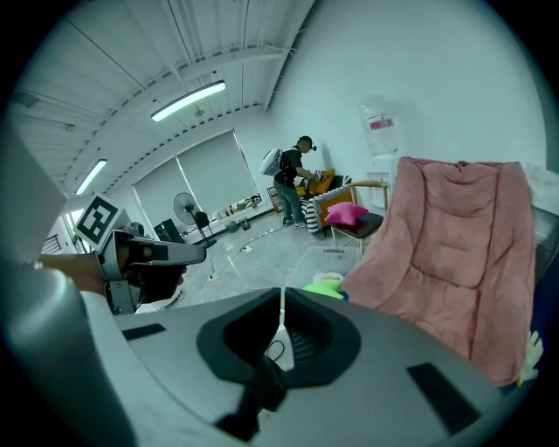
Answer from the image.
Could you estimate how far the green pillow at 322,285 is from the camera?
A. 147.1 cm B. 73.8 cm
B
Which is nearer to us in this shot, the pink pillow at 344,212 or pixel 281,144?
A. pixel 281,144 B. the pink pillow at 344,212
B
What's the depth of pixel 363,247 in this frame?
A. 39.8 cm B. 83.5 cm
B
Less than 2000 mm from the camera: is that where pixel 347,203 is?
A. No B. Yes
B
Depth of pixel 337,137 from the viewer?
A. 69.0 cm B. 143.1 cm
B
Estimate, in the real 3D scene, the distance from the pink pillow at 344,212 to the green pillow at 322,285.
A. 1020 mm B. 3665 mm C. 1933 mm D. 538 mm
D
